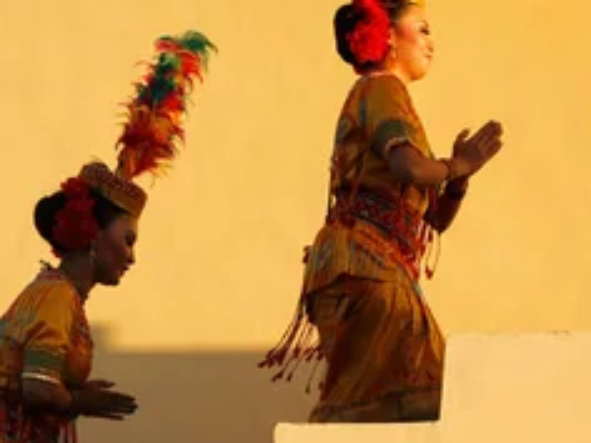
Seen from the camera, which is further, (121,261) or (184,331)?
(184,331)

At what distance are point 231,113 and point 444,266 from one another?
0.94 metres

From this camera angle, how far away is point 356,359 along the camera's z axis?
25.9 ft

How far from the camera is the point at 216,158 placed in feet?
33.7

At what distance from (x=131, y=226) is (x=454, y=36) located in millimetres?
2331

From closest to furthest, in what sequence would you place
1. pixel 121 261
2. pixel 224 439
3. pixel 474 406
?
pixel 474 406 < pixel 121 261 < pixel 224 439

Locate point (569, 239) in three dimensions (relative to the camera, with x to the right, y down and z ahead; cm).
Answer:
(97, 6, 1016)

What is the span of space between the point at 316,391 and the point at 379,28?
86.3 inches

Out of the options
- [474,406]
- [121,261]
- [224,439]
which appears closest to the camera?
[474,406]

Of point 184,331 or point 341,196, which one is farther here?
point 184,331

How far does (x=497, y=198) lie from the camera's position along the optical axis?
10203 mm

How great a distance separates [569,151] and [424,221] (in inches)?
84.6

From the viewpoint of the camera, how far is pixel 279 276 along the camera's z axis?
10.1 meters

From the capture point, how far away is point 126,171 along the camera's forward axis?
8443 millimetres

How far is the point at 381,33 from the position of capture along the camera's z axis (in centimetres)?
813

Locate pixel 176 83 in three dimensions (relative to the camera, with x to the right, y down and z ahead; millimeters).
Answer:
(-350, -405, 8413)

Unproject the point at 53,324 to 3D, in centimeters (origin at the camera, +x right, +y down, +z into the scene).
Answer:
(-68, 29, 799)

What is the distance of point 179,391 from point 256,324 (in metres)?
0.37

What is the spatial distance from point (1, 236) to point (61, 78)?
0.62 meters

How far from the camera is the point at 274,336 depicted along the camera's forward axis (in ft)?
33.1

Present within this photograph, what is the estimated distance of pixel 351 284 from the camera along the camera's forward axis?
312 inches

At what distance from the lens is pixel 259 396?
394 inches
